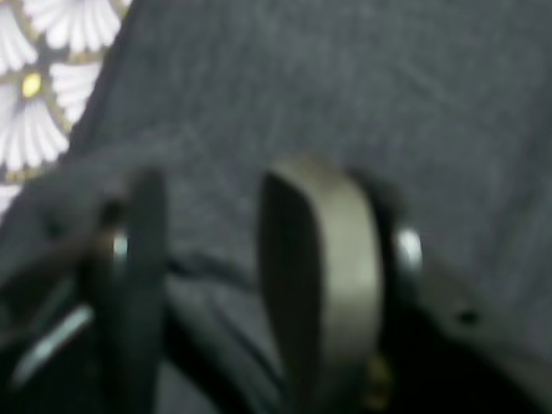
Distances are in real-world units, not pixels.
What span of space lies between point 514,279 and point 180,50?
13.1cm

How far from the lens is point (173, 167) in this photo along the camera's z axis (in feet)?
0.601

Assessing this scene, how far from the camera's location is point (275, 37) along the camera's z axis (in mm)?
217

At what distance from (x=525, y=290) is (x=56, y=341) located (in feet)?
0.607

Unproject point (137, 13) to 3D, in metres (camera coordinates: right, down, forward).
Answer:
(-0.041, -0.057, 0.202)

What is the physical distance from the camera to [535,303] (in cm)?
22.8

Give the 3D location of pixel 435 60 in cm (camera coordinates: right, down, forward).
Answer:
(5.4, -5.0, 24.0)

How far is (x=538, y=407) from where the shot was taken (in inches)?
2.63

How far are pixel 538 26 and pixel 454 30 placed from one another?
0.039 m

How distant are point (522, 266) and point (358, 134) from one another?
0.236ft

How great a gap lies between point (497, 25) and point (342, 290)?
0.198 meters

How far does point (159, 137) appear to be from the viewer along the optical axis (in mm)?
191

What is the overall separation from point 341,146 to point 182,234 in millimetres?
69

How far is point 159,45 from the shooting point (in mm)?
201

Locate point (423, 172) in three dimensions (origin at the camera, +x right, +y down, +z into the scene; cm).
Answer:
(4.8, -1.1, 22.5)

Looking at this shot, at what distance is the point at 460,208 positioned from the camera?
0.227 m

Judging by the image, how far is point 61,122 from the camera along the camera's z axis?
0.609 feet

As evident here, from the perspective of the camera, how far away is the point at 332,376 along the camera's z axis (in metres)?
0.090
